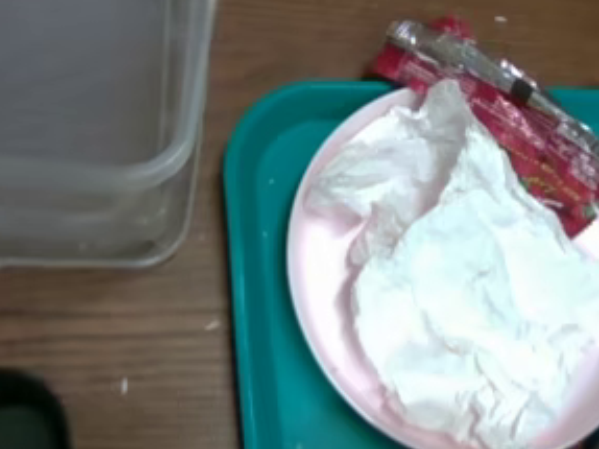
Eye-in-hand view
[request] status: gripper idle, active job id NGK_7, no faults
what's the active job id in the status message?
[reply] it's NGK_7
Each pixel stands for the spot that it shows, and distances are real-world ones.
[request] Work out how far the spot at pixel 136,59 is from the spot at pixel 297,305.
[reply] 5.5 inches
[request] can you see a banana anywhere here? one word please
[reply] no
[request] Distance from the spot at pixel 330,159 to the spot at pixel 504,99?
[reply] 3.4 inches
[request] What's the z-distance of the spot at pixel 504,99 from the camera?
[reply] 12.2 inches
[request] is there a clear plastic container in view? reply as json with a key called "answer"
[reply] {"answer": "yes"}
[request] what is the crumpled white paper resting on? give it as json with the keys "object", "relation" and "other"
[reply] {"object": "crumpled white paper", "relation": "on", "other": "pink plate"}
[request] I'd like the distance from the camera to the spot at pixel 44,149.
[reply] 12.6 inches
